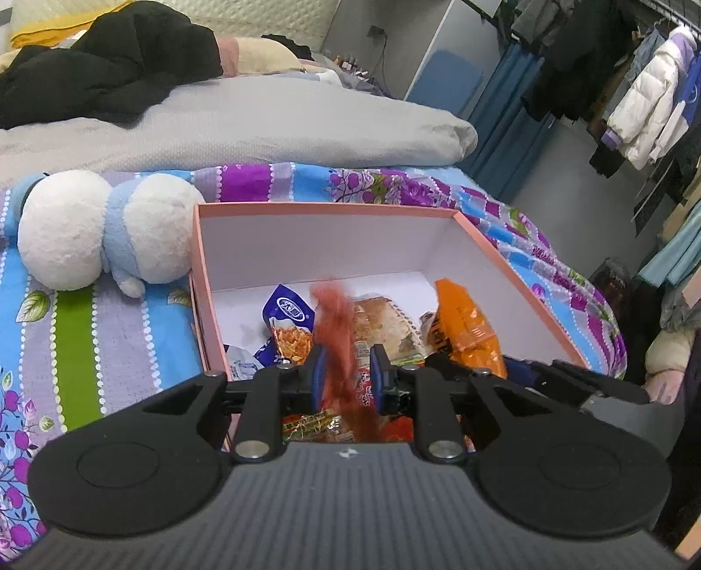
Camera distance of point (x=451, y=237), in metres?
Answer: Roughly 0.446 metres from the viewpoint.
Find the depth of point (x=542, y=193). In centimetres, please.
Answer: Approximately 204.7 centimetres.
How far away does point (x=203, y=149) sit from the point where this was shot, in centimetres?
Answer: Point (x=203, y=149) sits about 43.5 centimetres away.
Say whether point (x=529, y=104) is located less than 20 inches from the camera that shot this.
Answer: No
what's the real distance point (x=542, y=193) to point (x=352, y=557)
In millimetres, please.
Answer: Just about 2537 millimetres.
